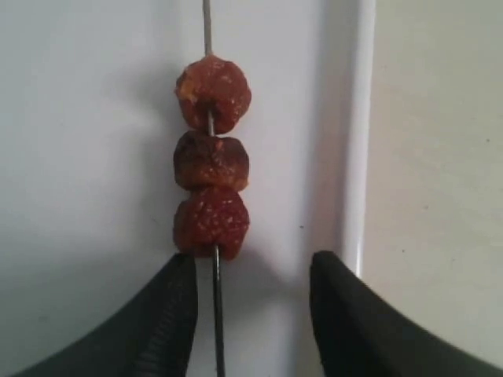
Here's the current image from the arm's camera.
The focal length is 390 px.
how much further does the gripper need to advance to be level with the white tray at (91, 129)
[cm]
Around 4.4 centimeters
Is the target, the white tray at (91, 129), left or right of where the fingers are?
Left
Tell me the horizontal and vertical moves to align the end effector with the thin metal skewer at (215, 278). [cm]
1.2 centimeters left, 0.2 centimeters up
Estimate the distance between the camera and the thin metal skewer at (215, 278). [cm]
Around 11.9 centimeters
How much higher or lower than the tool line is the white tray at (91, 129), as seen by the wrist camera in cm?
3.8 centimeters up
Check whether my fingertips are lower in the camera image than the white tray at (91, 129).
Yes
